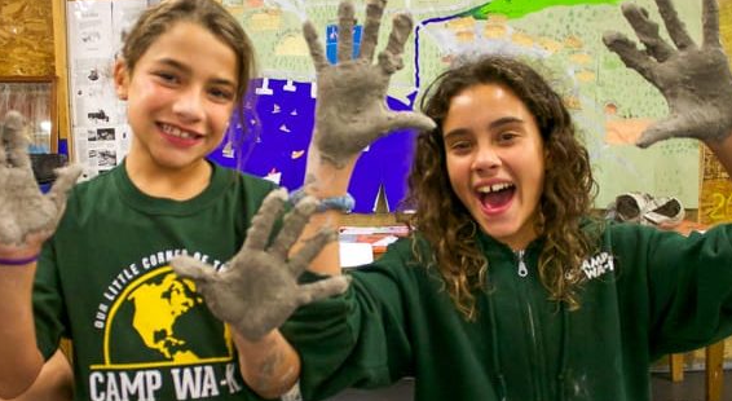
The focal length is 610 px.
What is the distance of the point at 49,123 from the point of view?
143 inches

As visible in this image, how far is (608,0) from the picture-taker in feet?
11.7

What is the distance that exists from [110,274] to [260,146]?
252cm

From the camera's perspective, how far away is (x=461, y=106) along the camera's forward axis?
1272mm

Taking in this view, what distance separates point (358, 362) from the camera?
3.71 ft

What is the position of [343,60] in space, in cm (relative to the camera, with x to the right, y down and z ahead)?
(-4, -24, 102)

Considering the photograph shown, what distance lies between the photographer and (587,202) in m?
1.36

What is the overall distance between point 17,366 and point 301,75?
2787 millimetres

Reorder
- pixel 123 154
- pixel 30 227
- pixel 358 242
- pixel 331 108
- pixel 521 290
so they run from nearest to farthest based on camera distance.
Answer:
pixel 30 227 < pixel 331 108 < pixel 521 290 < pixel 358 242 < pixel 123 154

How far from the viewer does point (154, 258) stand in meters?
1.08

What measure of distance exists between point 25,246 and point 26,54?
3393 mm

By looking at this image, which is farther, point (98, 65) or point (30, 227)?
point (98, 65)

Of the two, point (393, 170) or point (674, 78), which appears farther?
point (393, 170)

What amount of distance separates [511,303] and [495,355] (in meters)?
0.11

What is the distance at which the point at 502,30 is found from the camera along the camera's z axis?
11.7ft

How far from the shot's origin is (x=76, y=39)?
3.64 m

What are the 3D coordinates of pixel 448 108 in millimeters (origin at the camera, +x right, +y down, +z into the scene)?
(174, -197, 1300)

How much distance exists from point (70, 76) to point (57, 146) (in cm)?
44

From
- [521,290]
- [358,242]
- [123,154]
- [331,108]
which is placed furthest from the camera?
[123,154]

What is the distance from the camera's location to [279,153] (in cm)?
357

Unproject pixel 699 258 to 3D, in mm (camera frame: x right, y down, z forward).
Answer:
(643, 111, 1199)

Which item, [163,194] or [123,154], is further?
[123,154]

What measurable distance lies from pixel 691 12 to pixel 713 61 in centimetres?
299
